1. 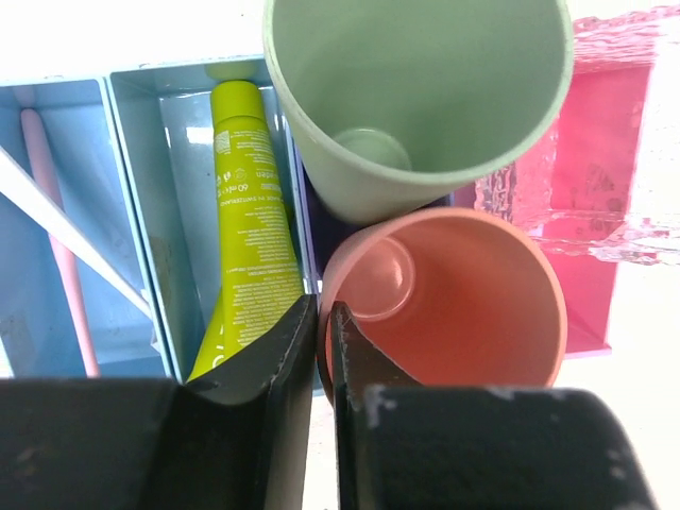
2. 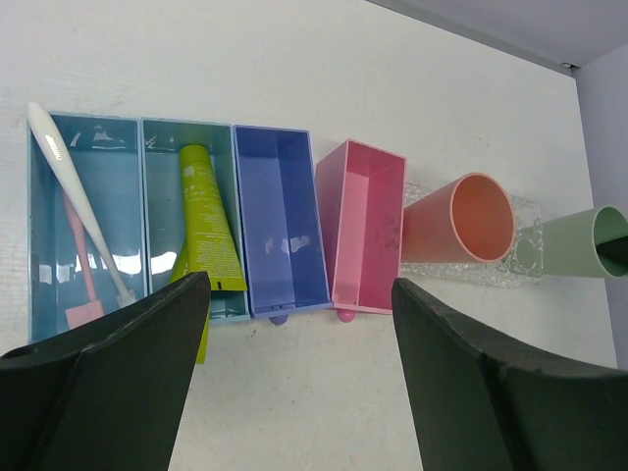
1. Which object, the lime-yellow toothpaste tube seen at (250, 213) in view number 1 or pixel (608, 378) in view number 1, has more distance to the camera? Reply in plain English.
Farther: pixel (608, 378) in view number 1
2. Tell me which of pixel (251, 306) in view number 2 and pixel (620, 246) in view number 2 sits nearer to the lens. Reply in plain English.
Pixel (251, 306) in view number 2, it seems.
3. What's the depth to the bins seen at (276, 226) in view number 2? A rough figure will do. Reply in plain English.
0.41 m from the camera.
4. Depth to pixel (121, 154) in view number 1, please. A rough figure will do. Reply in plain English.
0.18 m.
